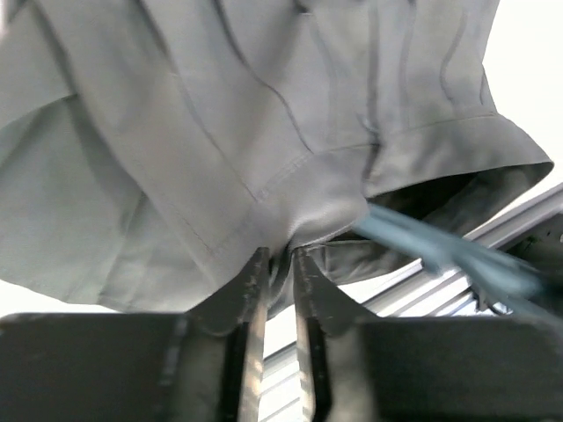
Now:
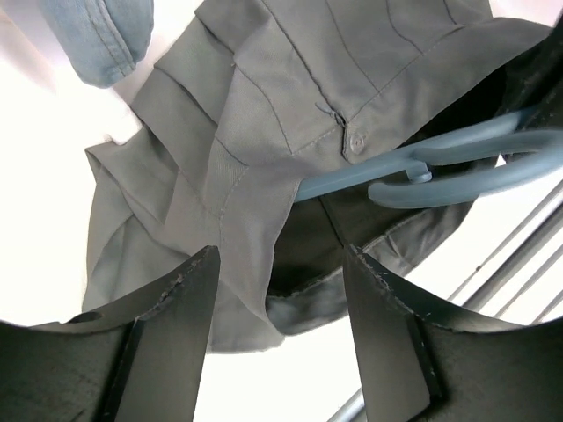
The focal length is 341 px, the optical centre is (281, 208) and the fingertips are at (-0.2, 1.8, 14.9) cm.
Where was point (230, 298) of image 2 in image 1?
[147, 249]
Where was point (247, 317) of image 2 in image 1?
[159, 277]
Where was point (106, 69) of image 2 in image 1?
out of view
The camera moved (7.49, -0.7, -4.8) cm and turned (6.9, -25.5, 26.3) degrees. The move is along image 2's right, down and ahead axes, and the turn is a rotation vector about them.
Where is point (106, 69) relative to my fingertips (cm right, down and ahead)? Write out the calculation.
In image 1: out of view, so can't triangulate
Estimated depth ~ 20.0 cm
Right of the camera = (x - centre x) * depth / focal length = (106 - 281) * 20.0 / 341 = -10.3 cm
Down from the camera = (y - centre y) * depth / focal length = (69 - 208) * 20.0 / 341 = -8.2 cm
Offset = (right, down, depth) - fingertips = (-10.3, -8.2, 20.0) - (-0.2, 1.8, 14.9) = (-10.1, -10.0, 5.1) cm
Between the fingers? no
